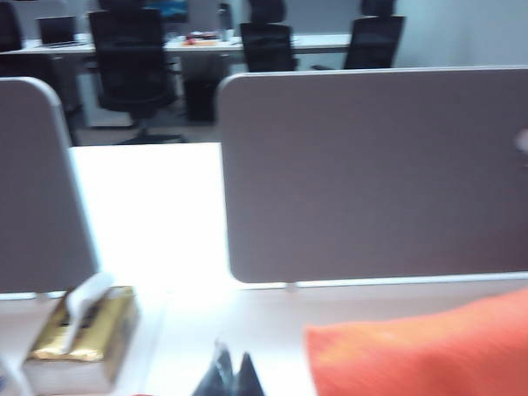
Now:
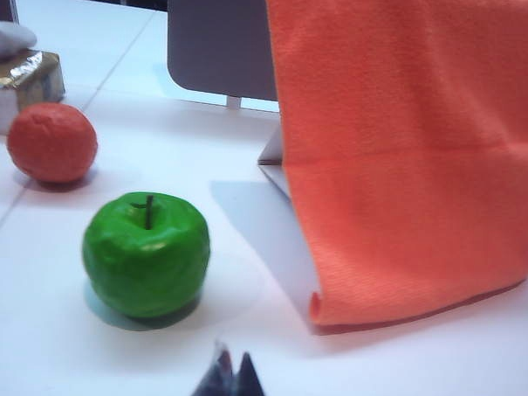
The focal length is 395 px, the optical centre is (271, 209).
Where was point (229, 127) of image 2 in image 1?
[289, 325]
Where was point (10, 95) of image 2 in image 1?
[98, 366]
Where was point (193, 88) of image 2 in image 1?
[252, 282]
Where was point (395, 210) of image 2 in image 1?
out of view
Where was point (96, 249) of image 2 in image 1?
out of view
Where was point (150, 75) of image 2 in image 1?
[210, 255]
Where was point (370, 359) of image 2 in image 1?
out of view
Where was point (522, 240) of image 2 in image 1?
out of view
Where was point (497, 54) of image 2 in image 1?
out of view
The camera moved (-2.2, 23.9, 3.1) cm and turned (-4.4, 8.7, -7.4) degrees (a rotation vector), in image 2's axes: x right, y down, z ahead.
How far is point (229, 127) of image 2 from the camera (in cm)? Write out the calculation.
Match in image 1: (289, 325)
Lens distortion: small
Corrected for the turn = (289, 325) rotated by (4.4, -8.7, 7.4) degrees = (216, 291)
Shift in y = 291 − 127 = 164 px
Pixels from centre = 291 − 209 = 82 px
Depth = (focal length × move down − pixels from centre × move ahead) / shift = (395 × 23.9 − 82 × 3.1) / 164 = (9440.5 − 254.2) / 164 = 9186.3 / 164 = 56.0 cm
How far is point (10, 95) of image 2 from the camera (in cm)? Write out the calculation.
Match in image 1: (98, 366)
Lens distortion: small
Corrected for the turn = (98, 366) rotated by (4.4, -8.7, 7.4) degrees = (8, 315)
Shift in y = 315 − 95 = 220 px
Pixels from centre = 315 − 209 = 106 px
Depth = (focal length × move down − pixels from centre × move ahead) / shift = (395 × 23.9 − 106 × 3.1) / 220 = (9440.5 − 328.6) / 220 = 9111.9 / 220 = 41.4 cm
